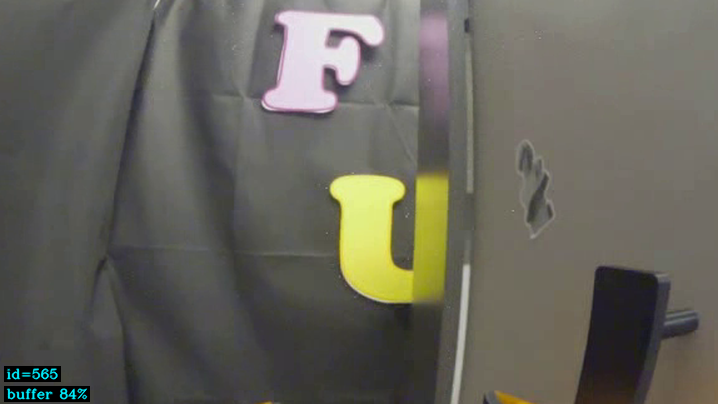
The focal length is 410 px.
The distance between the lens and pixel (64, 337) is 63.9 centimeters.
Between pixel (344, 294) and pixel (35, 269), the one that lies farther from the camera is pixel (344, 294).
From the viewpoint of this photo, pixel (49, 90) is 64.4 centimeters away.
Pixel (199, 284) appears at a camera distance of 87.4 centimeters.
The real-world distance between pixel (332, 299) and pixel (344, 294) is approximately 3.3 centimeters.
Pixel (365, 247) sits 93.3 centimeters from the camera.
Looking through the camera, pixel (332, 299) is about 91.6 centimeters away.
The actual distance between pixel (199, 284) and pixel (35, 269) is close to 39.7 centimeters.
